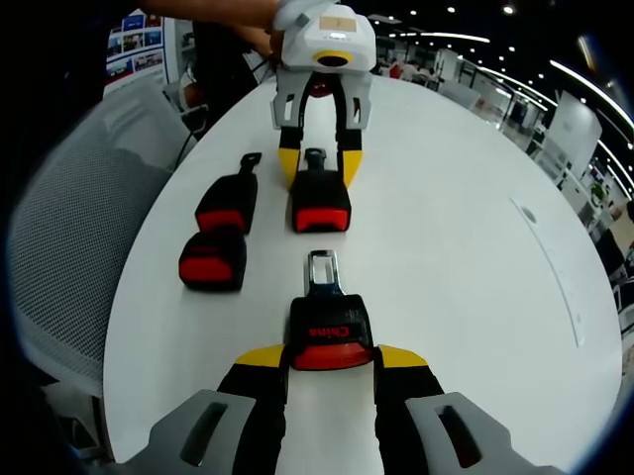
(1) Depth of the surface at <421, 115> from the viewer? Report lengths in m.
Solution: approximately 0.492 meters
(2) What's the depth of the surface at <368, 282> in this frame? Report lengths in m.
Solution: approximately 0.166 meters
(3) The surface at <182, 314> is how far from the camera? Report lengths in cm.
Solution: approximately 13.7 centimeters
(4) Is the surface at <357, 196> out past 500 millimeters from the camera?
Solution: nope
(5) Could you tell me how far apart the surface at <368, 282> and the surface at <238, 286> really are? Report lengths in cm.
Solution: approximately 10.2 centimeters
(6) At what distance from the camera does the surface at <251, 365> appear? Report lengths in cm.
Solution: approximately 7.8 centimeters
